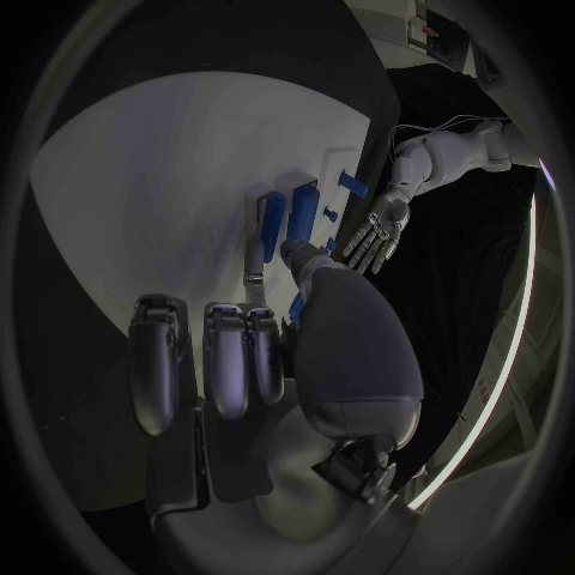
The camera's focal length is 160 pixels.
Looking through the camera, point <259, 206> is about 0.11 meters away.
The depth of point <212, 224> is 0.10 meters.
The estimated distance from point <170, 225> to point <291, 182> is 0.10 meters.
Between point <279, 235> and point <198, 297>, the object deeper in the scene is point <279, 235>.
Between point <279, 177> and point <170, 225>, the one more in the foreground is point <170, 225>.
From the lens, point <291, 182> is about 0.13 meters away.
